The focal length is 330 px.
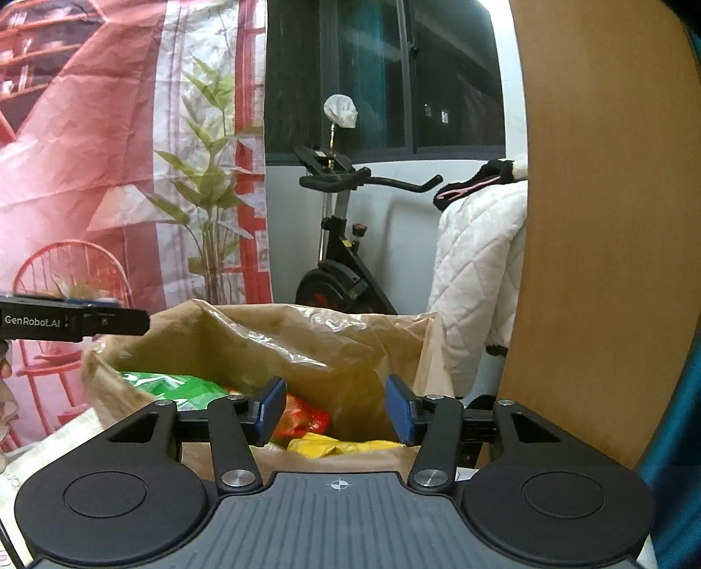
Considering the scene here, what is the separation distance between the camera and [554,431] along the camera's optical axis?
2.56 inches

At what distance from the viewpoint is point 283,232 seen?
5.127 ft

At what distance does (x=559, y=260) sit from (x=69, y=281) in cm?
116.1

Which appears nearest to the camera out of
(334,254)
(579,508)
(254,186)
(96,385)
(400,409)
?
(579,508)

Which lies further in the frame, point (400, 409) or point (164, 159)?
point (164, 159)

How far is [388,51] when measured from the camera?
1.302 m

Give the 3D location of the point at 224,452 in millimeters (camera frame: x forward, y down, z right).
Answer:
(66, 33, -25)

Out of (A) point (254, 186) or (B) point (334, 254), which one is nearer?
(A) point (254, 186)

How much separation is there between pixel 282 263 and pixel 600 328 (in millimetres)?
1421

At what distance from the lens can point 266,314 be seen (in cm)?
37.2

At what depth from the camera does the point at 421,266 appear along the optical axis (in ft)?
4.358

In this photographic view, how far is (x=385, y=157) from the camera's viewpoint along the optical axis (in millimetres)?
1441

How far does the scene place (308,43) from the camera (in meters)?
1.437

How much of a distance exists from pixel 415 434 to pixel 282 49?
6.458 ft

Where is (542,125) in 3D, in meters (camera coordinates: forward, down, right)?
(0.355, -0.266, 0.299)

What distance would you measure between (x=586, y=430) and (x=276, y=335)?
51.7cm

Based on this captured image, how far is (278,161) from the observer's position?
4.928ft

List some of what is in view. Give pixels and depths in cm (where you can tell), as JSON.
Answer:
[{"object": "red printed backdrop", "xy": [109, 153], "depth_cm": 70.2}, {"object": "red pack", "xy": [302, 420], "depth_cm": 34.3}, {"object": "wooden panel", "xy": [604, 218], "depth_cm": 32.8}, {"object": "yellow pack", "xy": [332, 446]}]
